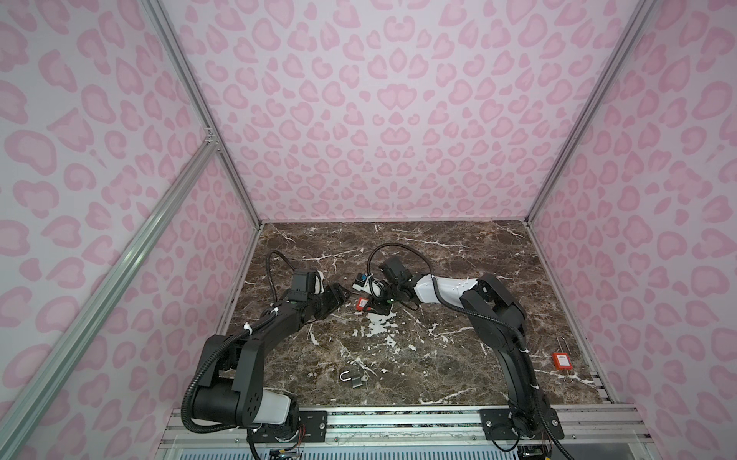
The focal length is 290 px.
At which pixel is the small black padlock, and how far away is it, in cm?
(356, 382), 81.1 cm
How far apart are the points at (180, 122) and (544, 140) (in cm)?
114.6
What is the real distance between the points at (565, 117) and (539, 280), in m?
0.55
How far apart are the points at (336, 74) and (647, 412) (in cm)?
124.9
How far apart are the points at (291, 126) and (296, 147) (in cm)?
7.6
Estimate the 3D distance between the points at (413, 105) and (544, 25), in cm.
38.4
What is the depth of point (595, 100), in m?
0.86
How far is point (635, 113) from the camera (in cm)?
76.8
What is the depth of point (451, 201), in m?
1.20
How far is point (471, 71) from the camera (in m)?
0.84
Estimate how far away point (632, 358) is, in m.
0.79
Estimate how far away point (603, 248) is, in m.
0.89
